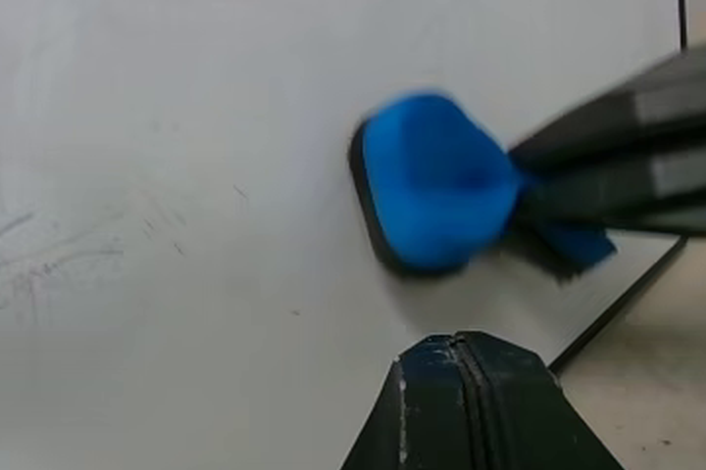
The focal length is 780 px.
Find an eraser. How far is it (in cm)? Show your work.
Pixel: (434, 177)
Edges: (371, 113), (480, 252)
Span in pixels = sqrt((480 - 371)^2 + (252 - 113)^2) = 177 px
True span ≈ 3.3 cm
Depth = focal length * true span / span in pixels = 780 * 3.3 / 177 = 14.5 cm
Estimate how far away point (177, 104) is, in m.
0.116
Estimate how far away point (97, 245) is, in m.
0.109
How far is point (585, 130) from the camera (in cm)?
14.8
